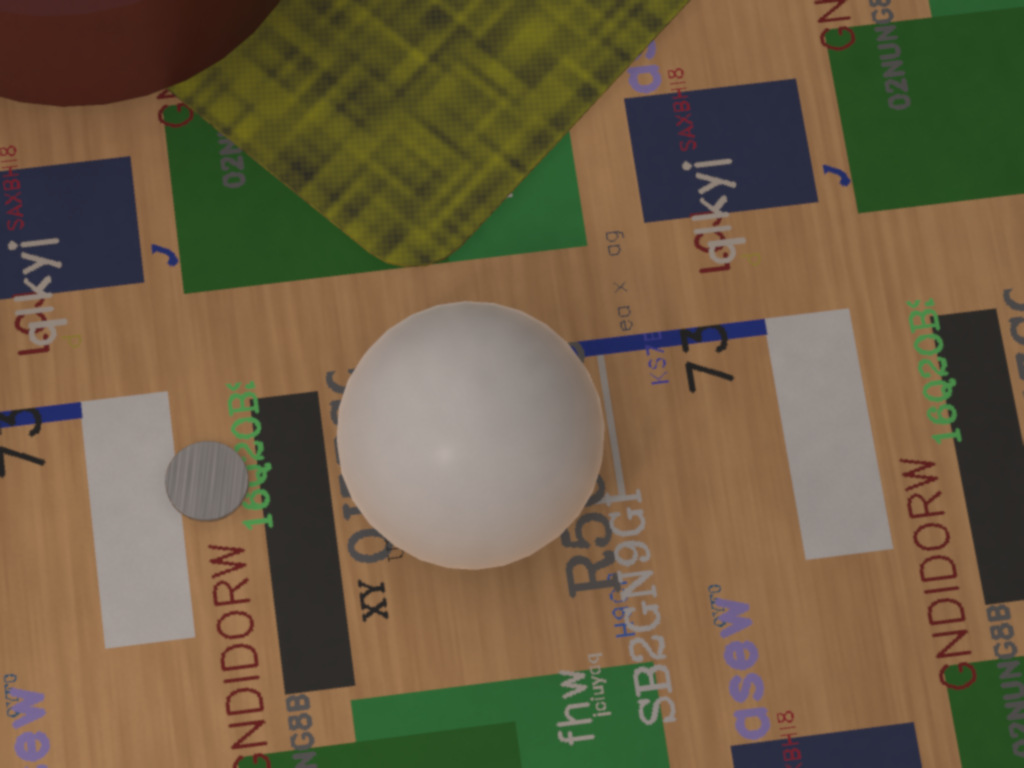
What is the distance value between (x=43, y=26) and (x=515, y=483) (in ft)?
0.493

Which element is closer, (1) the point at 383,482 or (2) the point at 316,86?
(1) the point at 383,482

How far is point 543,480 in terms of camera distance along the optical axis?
73.2 cm

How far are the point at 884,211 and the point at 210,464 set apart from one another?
16.7 cm

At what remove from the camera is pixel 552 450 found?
0.731 metres

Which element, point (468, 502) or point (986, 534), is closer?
point (468, 502)

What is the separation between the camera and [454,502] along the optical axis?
2.392ft

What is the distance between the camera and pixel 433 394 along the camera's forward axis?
728 mm

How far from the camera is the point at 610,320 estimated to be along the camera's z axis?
79.6 centimetres

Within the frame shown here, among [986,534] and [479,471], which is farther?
[986,534]

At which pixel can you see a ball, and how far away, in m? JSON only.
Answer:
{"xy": [470, 435], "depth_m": 0.725}

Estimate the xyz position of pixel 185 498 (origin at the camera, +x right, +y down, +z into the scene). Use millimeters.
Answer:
(-73, 26, 776)

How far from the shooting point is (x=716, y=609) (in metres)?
0.773

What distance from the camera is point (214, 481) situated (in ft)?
2.552

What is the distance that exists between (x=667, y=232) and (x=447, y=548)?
0.108 m

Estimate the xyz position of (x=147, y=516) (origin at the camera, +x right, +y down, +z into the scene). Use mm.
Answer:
(-82, 30, 777)

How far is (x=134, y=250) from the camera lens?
0.798 m

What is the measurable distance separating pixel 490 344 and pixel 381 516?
44 millimetres
